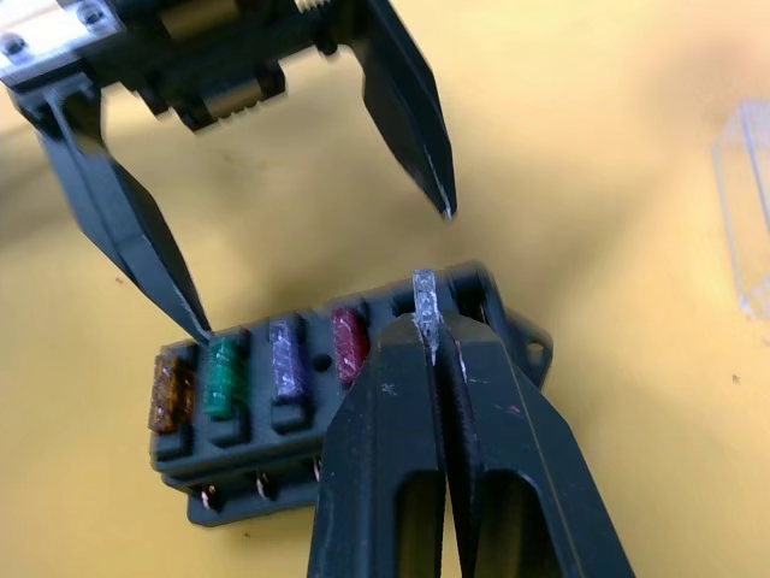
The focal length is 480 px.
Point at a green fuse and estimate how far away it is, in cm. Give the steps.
Position in the image: (225, 384)
Endpoints: (224, 337), (224, 418)
Size in pixels = 418 - 337 = 81 px
Physical size ≈ 2.1 cm
Distance = focal length × physical size / size in pixels = 480 × 2.1 / 81 = 12.4 cm
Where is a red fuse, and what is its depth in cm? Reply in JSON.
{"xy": [351, 340], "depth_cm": 11.9}
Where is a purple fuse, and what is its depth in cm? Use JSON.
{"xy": [286, 364], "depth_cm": 11.7}
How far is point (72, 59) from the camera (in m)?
0.117
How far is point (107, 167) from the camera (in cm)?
11.2
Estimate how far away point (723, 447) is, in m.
0.133
